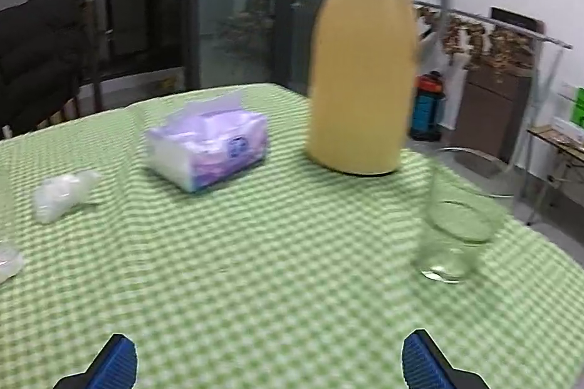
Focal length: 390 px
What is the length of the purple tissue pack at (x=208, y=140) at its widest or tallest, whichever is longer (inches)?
approx. 6.2 inches
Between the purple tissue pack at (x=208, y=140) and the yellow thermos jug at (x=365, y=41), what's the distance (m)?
approx. 0.219 meters
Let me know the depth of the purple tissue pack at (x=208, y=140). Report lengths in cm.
approx. 43.4 centimeters
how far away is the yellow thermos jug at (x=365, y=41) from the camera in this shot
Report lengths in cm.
approx. 40.4 centimeters
